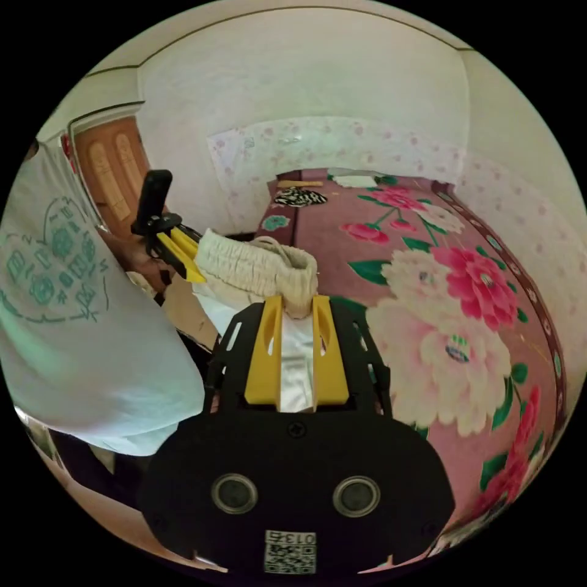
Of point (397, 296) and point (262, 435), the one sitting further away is point (397, 296).
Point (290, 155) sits 163 centimeters from the camera.
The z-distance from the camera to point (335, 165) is 164 centimeters.
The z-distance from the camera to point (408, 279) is 73 centimeters.
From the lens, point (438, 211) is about 116 centimeters away.
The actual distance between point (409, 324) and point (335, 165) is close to 199 centimeters.
